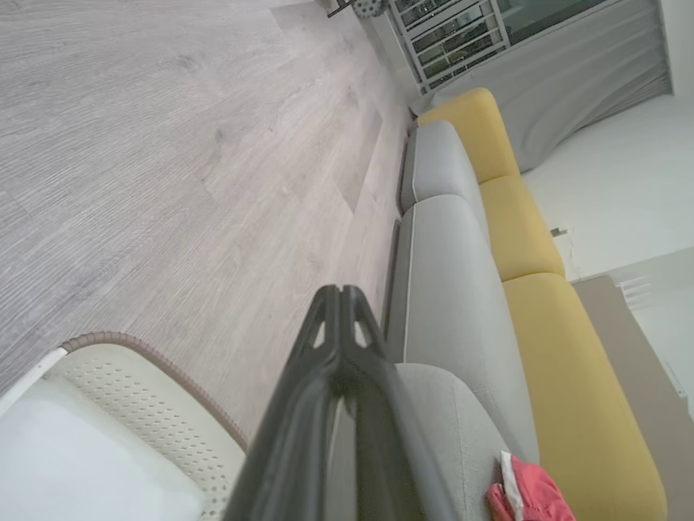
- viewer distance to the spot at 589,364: 1.48 m
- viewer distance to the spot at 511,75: 3.32 m
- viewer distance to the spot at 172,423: 0.44 m
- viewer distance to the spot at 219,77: 0.94 m
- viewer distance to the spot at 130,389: 0.41 m
